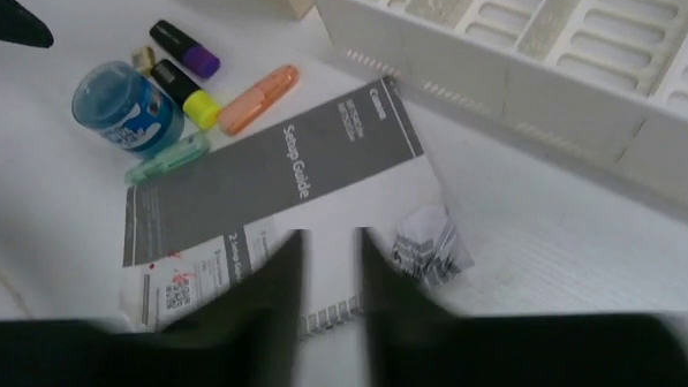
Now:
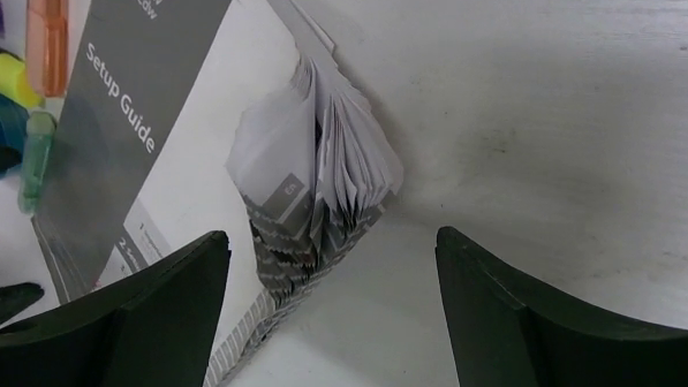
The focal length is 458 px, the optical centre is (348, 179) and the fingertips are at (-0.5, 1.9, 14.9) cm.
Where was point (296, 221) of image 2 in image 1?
[426, 259]
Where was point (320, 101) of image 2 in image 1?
[449, 222]
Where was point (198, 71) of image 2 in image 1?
[368, 177]
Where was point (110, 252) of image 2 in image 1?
[211, 238]
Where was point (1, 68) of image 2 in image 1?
[199, 100]
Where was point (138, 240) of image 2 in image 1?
[252, 240]
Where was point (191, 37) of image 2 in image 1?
[373, 161]
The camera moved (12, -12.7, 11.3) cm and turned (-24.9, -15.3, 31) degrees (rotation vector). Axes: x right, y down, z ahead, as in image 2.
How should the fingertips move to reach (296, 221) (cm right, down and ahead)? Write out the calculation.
Match in image 1: (426, 259)
Lens distortion: small
With the camera's turn undone = (426, 259) rotated by (24.9, 15.3, -31) degrees = (541, -33)
Parallax in y = -33 − 221 = -254 px
Pixels from centre = -33 − 179 = -212 px
Depth = (focal length × move down − pixels from centre × move ahead) ÷ parallax = (458 × (-12.7) − (-212) × 11.3) ÷ (-254) = (-5816.6 − (-2395.6)) ÷ (-254) = -3421 ÷ (-254) = 13.5 cm
Right of the camera = (x − centre x) × depth ÷ focal length = (296 − 348) × 13.5 ÷ 458 = -1.5 cm
Down from the camera = (y − centre y) × depth ÷ focal length = (221 − 179) × 13.5 ÷ 458 = 1.2 cm
From the fingertips = (right, down, depth) − fingertips = (-1.5, 1.2, 13.5) − (-0.5, 1.9, 14.9) = (-1.0, -0.7, -1.4) cm
Would closing now pinch that exact spot? maybe
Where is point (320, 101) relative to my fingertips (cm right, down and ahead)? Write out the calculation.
Match in image 1: (449, 222)
Lens distortion: small
With the camera's turn undone = (449, 222) rotated by (24.9, 15.3, -31) degrees = (550, -91)
Parallax in x = 550 − 320 = 230 px
Pixels from centre = 550 − 348 = 202 px
Depth = (focal length × move right − pixels from centre × move ahead) ÷ parallax = (458 × 12 − 202 × 11.3) ÷ 230 = (5496 − 2282.6) ÷ 230 = 3213.4 ÷ 230 = 14.0 cm
Right of the camera = (x − centre x) × depth ÷ focal length = (320 − 348) × 14.0 ÷ 458 = -0.9 cm
Down from the camera = (y − centre y) × depth ÷ focal length = (101 − 179) × 14.0 ÷ 458 = -2.4 cm
From the fingertips = (right, down, depth) − fingertips = (-0.9, -2.4, 14.0) − (-0.5, 1.9, 14.9) = (-0.4, -4.3, -0.9) cm
Would closing now pinch that exact spot? no
